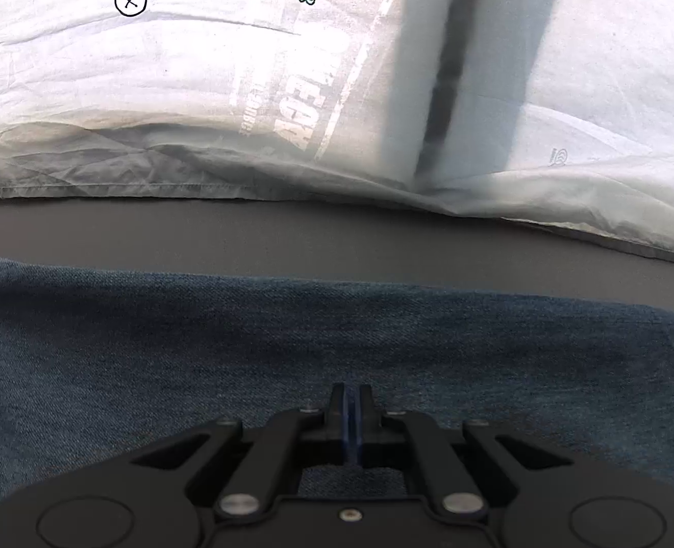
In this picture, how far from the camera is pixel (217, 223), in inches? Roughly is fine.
10 inches
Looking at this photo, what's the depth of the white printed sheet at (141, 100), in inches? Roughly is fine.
10 inches
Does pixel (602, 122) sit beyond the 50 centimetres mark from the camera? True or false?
false
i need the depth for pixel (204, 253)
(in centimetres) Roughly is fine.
23 centimetres
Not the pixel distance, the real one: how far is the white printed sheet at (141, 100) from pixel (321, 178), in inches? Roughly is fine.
7 inches
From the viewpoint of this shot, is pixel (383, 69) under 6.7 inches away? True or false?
false
